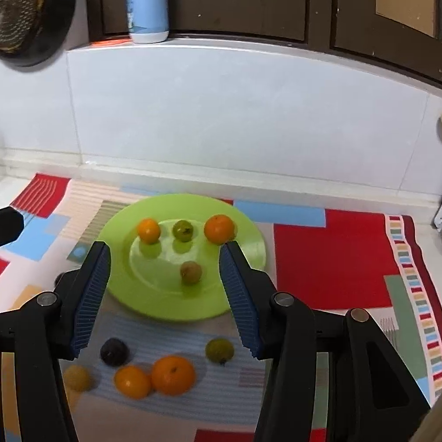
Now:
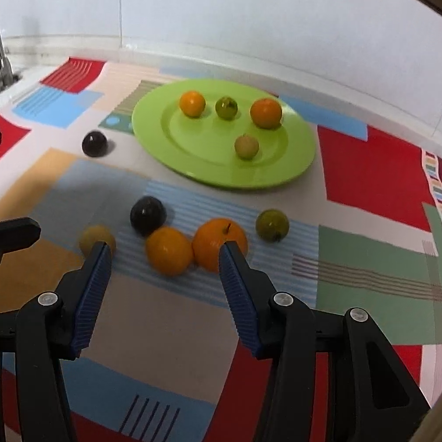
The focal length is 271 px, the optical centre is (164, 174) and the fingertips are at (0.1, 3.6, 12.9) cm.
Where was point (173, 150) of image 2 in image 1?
[133, 286]
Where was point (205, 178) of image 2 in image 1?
[160, 315]
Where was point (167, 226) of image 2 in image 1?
[129, 363]
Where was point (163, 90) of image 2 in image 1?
[125, 214]
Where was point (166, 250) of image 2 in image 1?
[129, 384]
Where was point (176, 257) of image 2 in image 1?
[137, 389]
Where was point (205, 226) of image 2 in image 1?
[160, 361]
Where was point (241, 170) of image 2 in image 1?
[192, 300]
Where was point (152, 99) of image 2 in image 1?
[115, 224]
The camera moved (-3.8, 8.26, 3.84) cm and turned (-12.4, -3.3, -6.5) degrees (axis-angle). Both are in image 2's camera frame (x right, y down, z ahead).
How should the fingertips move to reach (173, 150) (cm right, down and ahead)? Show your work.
In image 1: (133, 286)
Lens distortion: too large to triangulate
Estimated depth ≈ 27.0 cm
Right of the camera = (x − centre x) × depth / focal length = (173 − 164) × 27.0 / 271 = 0.9 cm
Down from the camera = (y − centre y) × depth / focal length = (150 − 174) × 27.0 / 271 = -2.4 cm
Offset = (right, down, depth) − fingertips = (0.9, -2.4, 27.0) − (0.1, 3.6, 12.9) = (0.8, -6.0, 14.1) cm
If I closed now, would that point be between the fingertips? no
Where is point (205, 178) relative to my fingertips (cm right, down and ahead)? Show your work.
In image 1: (160, 315)
Lens distortion: too large to triangulate
Estimated depth ≈ 23.6 cm
Right of the camera = (x − centre x) × depth / focal length = (205 − 164) × 23.6 / 271 = 3.6 cm
Down from the camera = (y − centre y) × depth / focal length = (178 − 174) × 23.6 / 271 = 0.3 cm
Offset = (right, down, depth) − fingertips = (3.6, 0.3, 23.6) − (0.1, 3.6, 12.9) = (3.5, -3.3, 10.7) cm
If I closed now, would that point be between the fingertips? no
